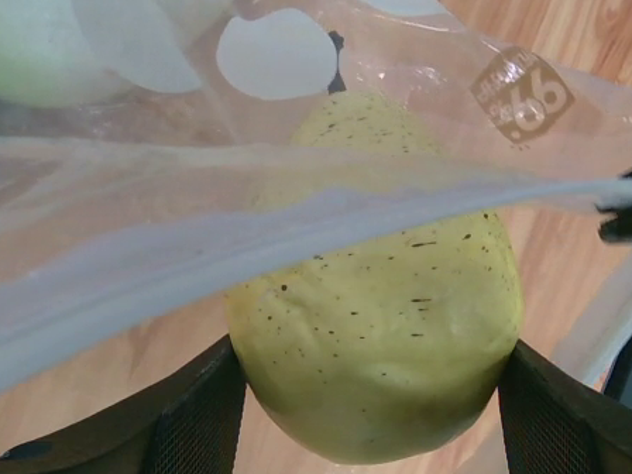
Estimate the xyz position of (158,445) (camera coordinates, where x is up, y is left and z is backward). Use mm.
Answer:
(-32, 24, -85)

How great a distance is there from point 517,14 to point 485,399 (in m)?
0.19

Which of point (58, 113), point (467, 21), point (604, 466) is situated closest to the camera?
point (604, 466)

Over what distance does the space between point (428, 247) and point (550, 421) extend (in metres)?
0.04

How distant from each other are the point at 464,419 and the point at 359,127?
0.07 m

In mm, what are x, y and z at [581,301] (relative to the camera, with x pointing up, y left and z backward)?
(-30, -125, -245)

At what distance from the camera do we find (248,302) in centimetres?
11.9

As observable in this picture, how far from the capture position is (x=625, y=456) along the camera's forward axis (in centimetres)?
6.8

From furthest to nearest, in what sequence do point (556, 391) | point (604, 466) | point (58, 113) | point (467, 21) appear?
1. point (467, 21)
2. point (58, 113)
3. point (556, 391)
4. point (604, 466)

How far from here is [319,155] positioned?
0.414 feet

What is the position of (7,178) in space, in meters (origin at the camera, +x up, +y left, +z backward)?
(0.017, 0.089, -0.171)

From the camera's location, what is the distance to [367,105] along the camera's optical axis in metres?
0.13

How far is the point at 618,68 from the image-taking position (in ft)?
0.82

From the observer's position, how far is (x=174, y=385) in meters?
0.11

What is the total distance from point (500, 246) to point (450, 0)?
155 millimetres

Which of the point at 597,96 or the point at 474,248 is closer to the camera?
the point at 474,248

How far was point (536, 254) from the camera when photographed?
0.24 metres

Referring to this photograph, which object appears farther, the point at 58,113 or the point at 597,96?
the point at 597,96

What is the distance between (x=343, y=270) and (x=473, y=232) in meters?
0.03

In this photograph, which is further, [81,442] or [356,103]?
[356,103]

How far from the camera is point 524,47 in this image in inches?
9.43

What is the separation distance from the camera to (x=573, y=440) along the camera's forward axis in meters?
0.08
